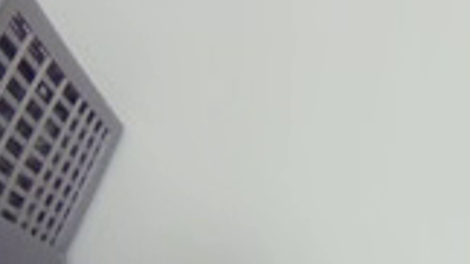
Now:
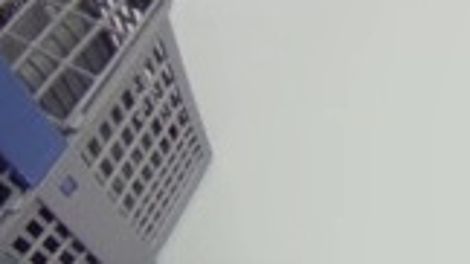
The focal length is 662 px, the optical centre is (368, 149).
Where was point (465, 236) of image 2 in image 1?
[422, 204]
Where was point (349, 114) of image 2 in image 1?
[280, 66]
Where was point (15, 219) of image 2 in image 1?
out of view
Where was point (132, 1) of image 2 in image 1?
out of view
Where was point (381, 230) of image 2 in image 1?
[321, 203]
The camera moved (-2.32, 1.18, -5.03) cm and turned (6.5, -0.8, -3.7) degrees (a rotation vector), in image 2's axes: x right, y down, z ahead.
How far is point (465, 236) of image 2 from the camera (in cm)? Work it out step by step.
In image 1: (422, 204)
Lens distortion: small
With the camera's turn undone = (422, 204) rotated by (-6.5, 0.8, 3.7) degrees = (426, 284)
Parallax in y = 284 - 236 = 48 px
Pixels from centre = 284 - 149 = 135 px
Depth = (focal length * move down - pixels from centre * move ahead) / parallax = (662 * 1.18 - 135 * (-5.03)) / 48 = (781.16 - (-679.05)) / 48 = 1460.21 / 48 = 30.4 cm
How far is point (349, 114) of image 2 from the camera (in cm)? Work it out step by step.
In image 1: (280, 66)
Lens distortion: small
With the camera's turn undone = (280, 66) rotated by (-6.5, 0.8, 3.7) degrees = (293, 136)
Parallax in x = 293 - 349 = -56 px
Pixels from centre = 293 - 368 = -75 px
Depth = (focal length * move right - pixels from centre * move ahead) / parallax = (662 * (-2.32) - (-75) * (-5.03)) / (-56) = (-1535.84 - 377.25) / (-56) = -1913.09 / (-56) = 34.2 cm
